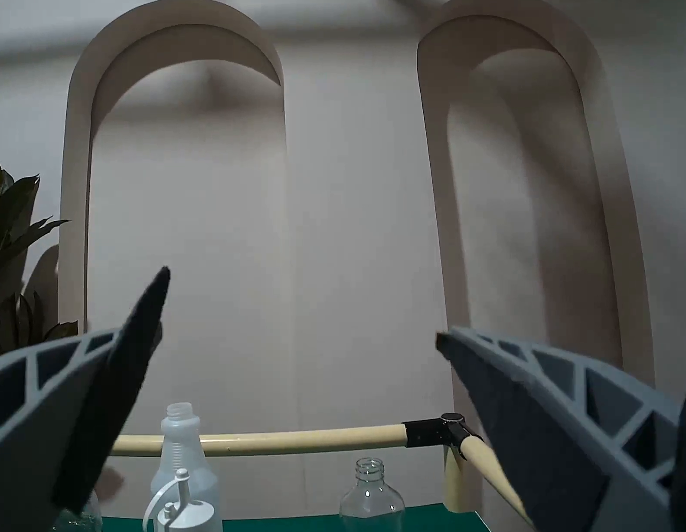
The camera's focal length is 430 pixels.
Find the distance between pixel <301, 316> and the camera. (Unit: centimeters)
140.1 centimeters
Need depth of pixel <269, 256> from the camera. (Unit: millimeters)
1580 millimeters
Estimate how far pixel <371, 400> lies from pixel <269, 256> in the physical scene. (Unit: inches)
24.3 inches
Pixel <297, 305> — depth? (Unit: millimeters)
1403 millimeters
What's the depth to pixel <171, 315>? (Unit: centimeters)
153.2 centimeters
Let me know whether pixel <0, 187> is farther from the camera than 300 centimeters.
No
